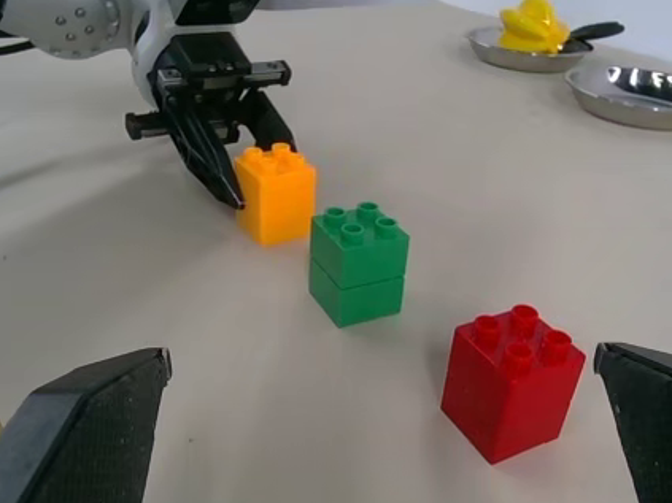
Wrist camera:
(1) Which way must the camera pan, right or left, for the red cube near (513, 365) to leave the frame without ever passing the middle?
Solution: left
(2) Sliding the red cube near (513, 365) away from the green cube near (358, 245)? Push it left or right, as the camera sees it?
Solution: right
